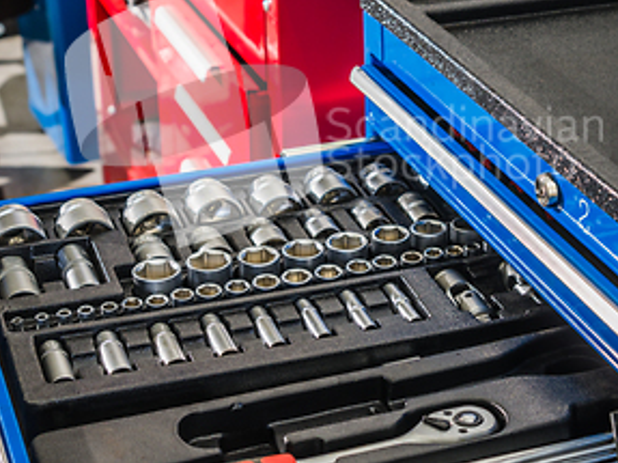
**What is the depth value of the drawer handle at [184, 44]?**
7.2 feet

